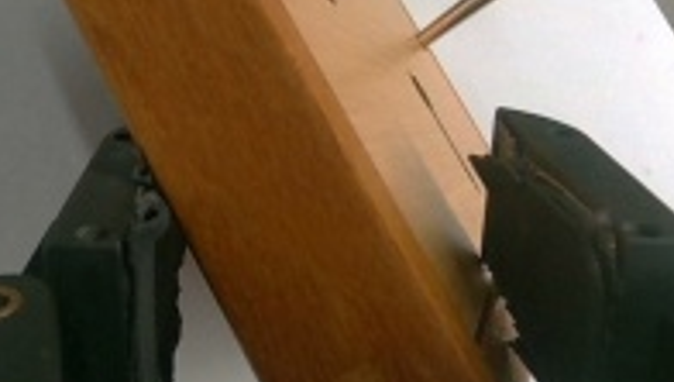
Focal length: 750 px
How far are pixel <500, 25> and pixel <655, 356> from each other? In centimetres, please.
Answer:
25
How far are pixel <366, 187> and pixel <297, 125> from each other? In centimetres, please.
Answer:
1
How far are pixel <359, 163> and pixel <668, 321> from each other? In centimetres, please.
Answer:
3
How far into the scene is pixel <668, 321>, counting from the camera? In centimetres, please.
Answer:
7
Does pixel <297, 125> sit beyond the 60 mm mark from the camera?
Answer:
yes
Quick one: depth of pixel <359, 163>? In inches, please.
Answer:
3
